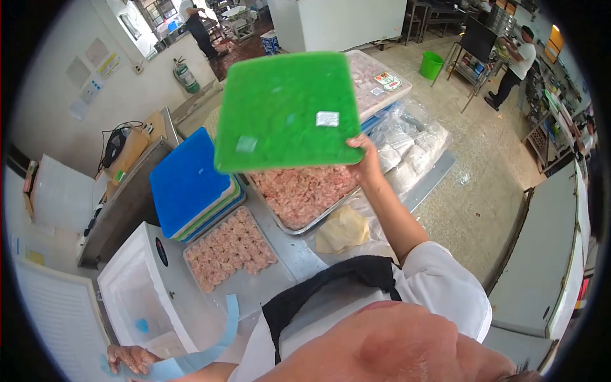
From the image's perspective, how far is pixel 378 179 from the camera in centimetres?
35.9

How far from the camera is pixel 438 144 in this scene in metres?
0.538

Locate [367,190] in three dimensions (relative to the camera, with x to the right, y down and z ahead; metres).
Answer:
(0.128, -0.005, 0.381)

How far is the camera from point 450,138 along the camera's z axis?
0.569 meters

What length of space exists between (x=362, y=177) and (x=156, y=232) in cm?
77.4

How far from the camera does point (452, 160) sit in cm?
140.6

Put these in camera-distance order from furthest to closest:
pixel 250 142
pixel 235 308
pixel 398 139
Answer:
pixel 398 139
pixel 235 308
pixel 250 142

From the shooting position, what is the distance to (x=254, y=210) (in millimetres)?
606

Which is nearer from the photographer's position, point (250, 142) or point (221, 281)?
point (250, 142)

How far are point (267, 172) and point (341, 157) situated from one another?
296 millimetres

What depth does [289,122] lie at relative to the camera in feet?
1.210

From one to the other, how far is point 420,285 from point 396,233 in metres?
0.179

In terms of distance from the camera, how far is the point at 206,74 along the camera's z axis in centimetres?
188.1

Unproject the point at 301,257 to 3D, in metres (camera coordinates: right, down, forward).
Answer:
(-0.008, 0.188, 0.553)

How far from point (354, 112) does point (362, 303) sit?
0.341 meters

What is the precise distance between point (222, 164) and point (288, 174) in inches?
9.07

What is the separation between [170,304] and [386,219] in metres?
0.687

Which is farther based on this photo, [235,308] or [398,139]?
[398,139]

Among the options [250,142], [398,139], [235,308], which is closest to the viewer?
[250,142]

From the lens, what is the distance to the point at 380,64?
0.594m

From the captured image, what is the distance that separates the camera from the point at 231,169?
0.369m

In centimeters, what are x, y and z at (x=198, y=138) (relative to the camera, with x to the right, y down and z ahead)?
(-35.8, -18.6, 57.6)

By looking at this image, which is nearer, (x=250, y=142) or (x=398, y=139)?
(x=250, y=142)
